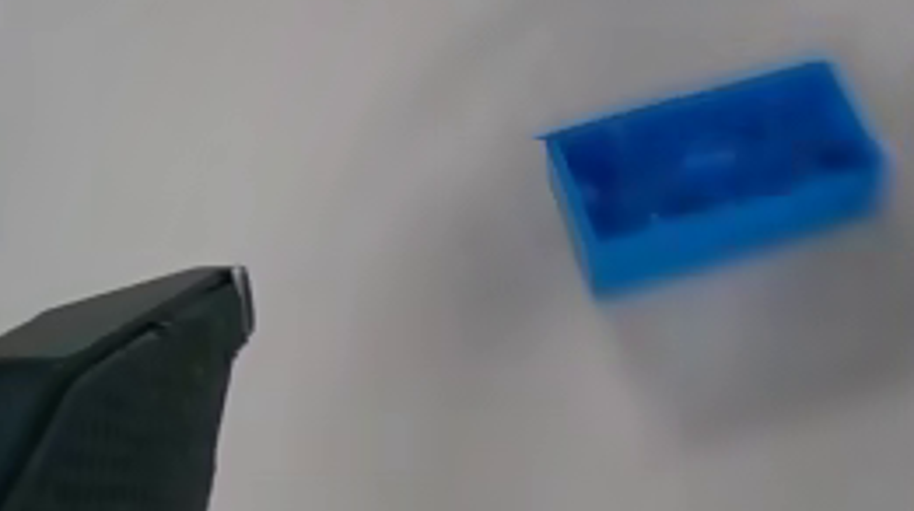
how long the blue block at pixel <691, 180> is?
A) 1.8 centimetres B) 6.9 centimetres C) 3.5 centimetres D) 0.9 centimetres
C)
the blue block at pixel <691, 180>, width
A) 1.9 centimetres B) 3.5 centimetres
A)
